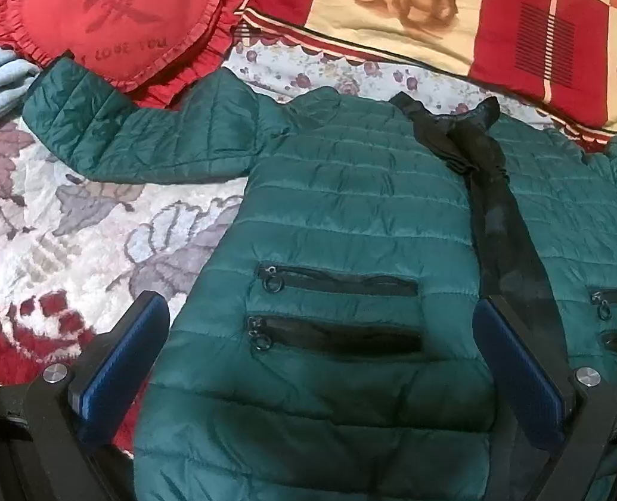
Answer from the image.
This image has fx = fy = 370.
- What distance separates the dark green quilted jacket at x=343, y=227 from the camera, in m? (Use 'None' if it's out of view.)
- 0.289 m.
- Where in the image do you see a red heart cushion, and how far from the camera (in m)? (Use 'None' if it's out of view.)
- x=116, y=6, 0.405 m
